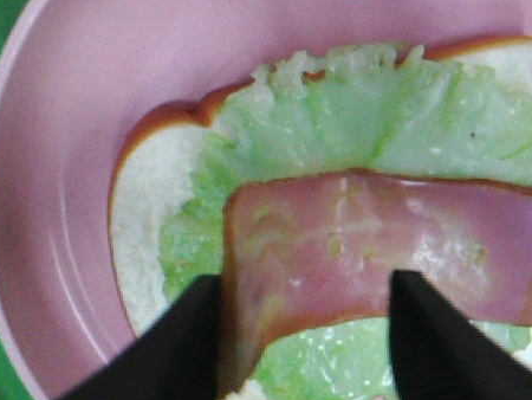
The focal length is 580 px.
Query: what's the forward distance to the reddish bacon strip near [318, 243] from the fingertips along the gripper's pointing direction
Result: About 1.8 centimeters.
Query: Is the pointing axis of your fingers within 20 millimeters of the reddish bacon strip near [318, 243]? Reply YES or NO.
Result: YES
